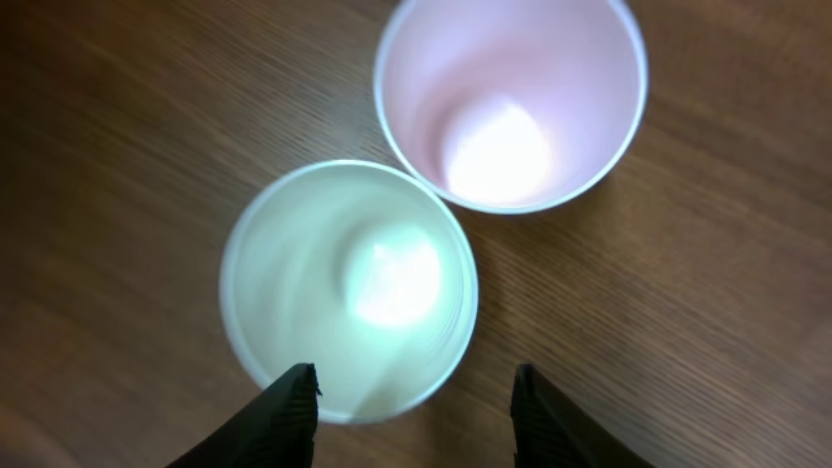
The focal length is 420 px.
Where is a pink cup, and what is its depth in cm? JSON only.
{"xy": [510, 79], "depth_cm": 19.3}
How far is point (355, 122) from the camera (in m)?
0.21
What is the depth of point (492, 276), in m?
0.20
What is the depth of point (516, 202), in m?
0.20
